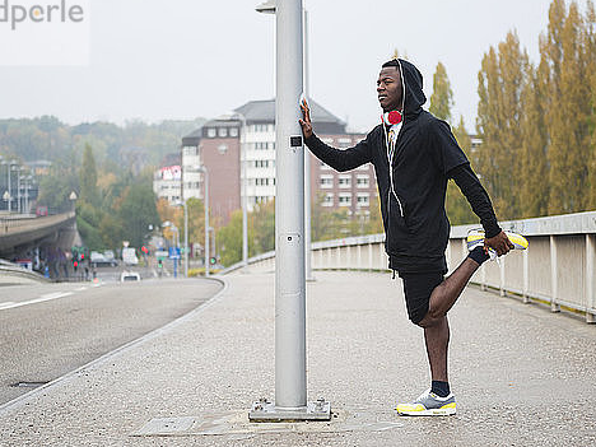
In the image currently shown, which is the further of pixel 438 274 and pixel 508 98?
pixel 508 98

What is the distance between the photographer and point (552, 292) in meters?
12.3

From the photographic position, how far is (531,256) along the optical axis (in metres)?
13.3

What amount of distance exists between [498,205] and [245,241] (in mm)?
14146

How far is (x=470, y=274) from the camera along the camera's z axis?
5302 mm

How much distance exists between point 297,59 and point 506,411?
2309 mm

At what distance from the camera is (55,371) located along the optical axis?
8.40 metres

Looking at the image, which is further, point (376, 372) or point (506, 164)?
point (506, 164)

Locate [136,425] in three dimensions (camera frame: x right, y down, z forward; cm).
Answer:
(-88, 111, 540)

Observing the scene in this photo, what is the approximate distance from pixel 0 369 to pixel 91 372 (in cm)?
137

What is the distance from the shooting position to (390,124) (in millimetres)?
5461

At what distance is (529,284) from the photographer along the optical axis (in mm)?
13620

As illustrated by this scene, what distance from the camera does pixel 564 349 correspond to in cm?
844

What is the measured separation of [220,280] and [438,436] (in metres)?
25.2

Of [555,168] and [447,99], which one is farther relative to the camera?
[447,99]

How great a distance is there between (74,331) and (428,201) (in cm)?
776

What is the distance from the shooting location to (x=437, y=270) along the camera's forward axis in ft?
17.6

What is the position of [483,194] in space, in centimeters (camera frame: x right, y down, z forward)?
(99, -16, 531)

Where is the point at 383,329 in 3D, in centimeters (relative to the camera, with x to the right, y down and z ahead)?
(94, 116, 1082)

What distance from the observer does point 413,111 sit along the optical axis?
5393mm

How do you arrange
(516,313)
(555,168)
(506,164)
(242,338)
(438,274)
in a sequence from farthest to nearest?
1. (506,164)
2. (555,168)
3. (516,313)
4. (242,338)
5. (438,274)

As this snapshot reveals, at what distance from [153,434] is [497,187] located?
116ft

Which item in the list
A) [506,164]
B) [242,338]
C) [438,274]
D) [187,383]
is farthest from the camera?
[506,164]
